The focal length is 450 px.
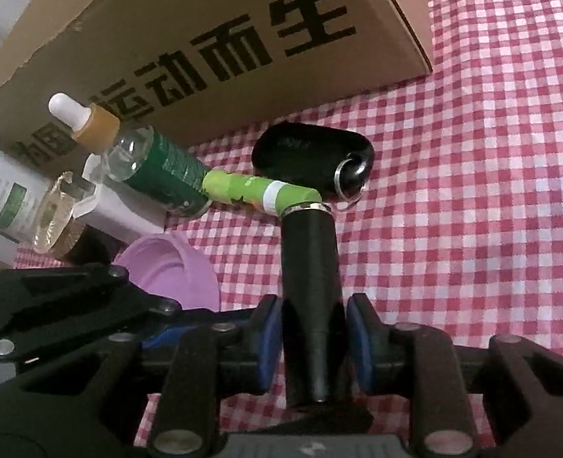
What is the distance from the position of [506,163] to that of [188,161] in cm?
15.1

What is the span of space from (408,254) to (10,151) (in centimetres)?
29.3

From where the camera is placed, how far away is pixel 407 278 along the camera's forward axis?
0.534ft

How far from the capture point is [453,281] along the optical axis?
0.499 feet

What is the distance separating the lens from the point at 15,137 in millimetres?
279

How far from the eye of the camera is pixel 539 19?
16.5cm

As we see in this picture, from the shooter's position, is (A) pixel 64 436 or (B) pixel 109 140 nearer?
(A) pixel 64 436

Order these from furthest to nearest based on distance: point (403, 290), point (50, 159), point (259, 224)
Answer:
1. point (50, 159)
2. point (259, 224)
3. point (403, 290)

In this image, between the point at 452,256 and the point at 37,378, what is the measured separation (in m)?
0.14

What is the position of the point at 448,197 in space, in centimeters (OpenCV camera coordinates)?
(6.2, -1.1, 16.4)

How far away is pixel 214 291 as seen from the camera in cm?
20.6

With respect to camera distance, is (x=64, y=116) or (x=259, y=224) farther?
(x=259, y=224)

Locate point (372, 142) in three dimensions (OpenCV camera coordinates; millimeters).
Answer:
(40, -38, 195)

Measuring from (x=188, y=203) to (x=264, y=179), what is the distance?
0.05 metres

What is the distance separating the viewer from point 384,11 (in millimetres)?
158

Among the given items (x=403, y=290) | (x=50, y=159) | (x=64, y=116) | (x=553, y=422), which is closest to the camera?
(x=553, y=422)

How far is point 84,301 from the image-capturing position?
0.16 metres

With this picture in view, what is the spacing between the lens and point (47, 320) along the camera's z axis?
0.15 meters

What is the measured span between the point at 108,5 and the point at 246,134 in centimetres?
10.8

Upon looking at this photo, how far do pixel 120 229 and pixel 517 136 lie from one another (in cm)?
20.5

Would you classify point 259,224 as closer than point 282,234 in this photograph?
No

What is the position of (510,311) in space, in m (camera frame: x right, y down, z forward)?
(0.074, 0.028, 0.135)

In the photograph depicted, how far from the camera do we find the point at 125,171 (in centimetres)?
20.9
